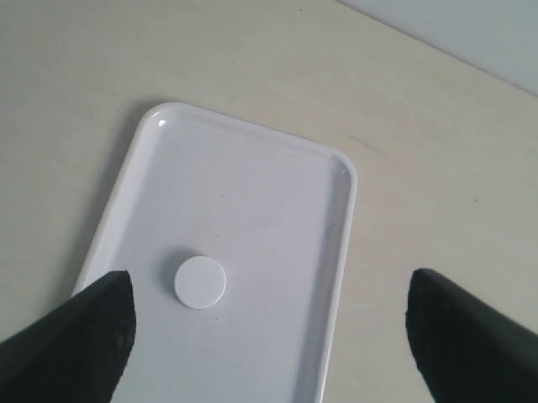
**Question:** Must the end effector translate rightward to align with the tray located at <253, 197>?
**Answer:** no

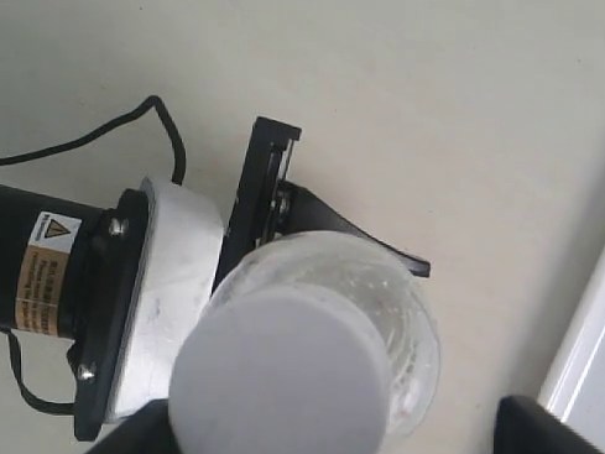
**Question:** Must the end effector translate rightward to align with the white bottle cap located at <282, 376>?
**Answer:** no

